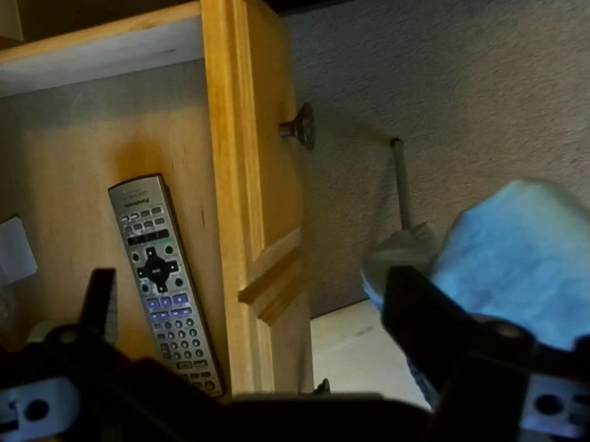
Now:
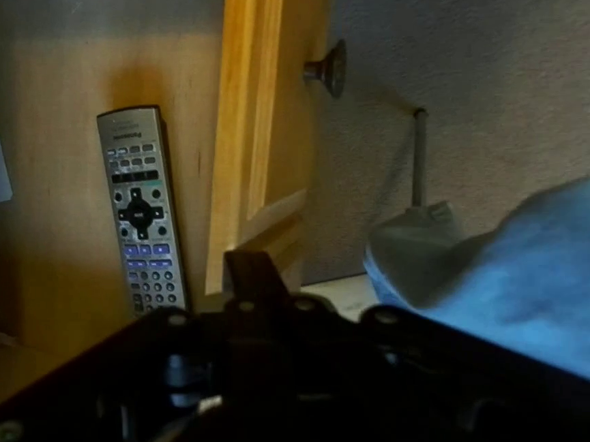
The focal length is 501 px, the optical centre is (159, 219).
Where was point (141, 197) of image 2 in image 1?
[156, 254]
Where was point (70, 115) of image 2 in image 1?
[82, 190]
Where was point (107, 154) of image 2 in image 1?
[121, 221]
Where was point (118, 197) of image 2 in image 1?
[135, 257]
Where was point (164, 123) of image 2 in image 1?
[167, 187]
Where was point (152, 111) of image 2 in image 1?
[156, 178]
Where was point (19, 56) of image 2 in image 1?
[31, 146]
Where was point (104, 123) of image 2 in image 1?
[115, 194]
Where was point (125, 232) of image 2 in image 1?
[145, 288]
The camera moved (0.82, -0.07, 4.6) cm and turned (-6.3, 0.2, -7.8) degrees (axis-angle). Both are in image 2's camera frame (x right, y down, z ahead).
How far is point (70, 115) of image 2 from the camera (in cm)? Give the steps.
In image 1: (82, 190)
Lens distortion: small
Without the rotation = (82, 190) rotated by (6.3, -0.2, 7.8) degrees = (88, 124)
Parallax in x = 88 − 70 = 18 px
Pixels from centre = 88 − 159 = -71 px
Depth = (focal length × move right − pixels from centre × move ahead) ÷ parallax = (501 × 0.82 − (-71) × 4.6) ÷ 18 = (410.82 − (-326.6)) ÷ 18 = 737.42 ÷ 18 = 41.0 cm
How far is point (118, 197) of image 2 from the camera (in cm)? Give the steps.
In image 1: (135, 257)
Lens distortion: small
Without the rotation = (135, 257) rotated by (6.3, -0.2, 7.8) degrees = (132, 198)
Parallax in x = 132 − 118 = 14 px
Pixels from centre = 132 − 159 = -27 px
Depth = (focal length × move right − pixels from centre × move ahead) ÷ parallax = (501 × 0.82 − (-27) × 4.6) ÷ 14 = (410.82 − (-124.2)) ÷ 14 = 535.02 ÷ 14 = 38.2 cm
